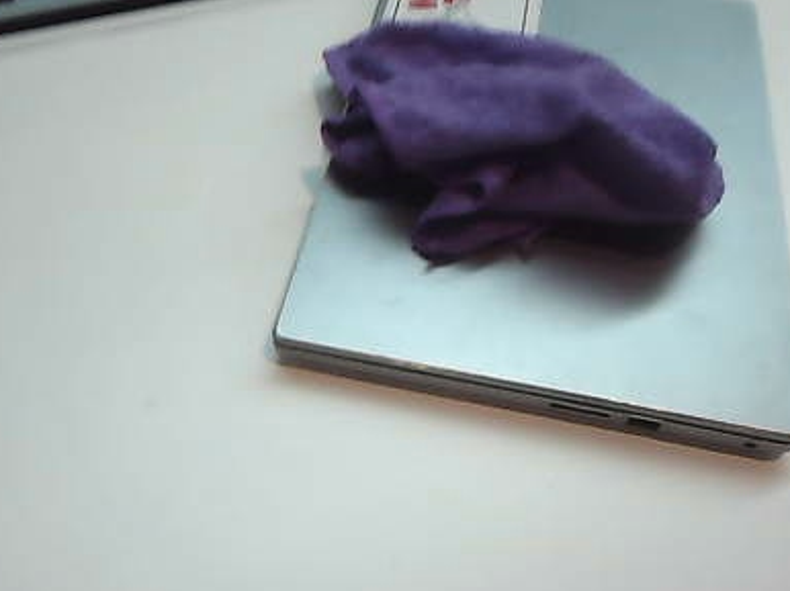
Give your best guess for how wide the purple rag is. 15.5 centimetres
